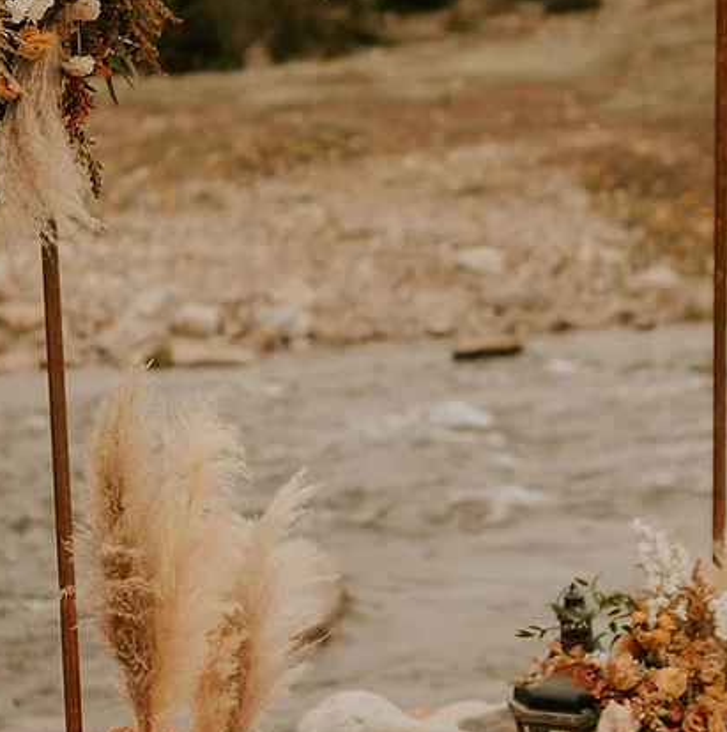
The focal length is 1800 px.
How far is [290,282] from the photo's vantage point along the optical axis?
6688 millimetres

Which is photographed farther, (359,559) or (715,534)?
(359,559)

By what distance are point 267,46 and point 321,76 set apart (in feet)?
0.79

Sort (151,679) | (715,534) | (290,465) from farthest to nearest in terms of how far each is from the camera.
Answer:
1. (290,465)
2. (715,534)
3. (151,679)

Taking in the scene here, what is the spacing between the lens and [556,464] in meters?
6.95

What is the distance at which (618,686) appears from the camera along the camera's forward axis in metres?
3.95

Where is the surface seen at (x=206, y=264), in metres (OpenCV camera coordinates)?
(-0.58, -0.37, 6.55)

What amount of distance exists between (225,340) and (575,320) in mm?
1435

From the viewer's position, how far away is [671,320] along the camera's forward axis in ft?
23.7

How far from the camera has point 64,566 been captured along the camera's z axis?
3496mm

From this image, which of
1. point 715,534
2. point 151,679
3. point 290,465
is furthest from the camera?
point 290,465

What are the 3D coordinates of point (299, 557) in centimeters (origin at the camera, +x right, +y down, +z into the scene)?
(-12, 36, 339)

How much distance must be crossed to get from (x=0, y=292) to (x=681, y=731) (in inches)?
122

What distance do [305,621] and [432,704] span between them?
9.96ft

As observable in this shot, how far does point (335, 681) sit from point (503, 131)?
2.37 metres

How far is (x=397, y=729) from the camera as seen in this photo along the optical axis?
551 centimetres

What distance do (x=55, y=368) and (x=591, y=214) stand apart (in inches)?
166

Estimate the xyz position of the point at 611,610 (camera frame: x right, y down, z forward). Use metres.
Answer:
(0.57, 0.56, 4.17)

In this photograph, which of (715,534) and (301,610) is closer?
(301,610)

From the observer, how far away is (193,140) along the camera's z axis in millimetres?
6724

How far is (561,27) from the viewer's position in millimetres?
7514

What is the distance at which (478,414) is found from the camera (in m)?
6.86
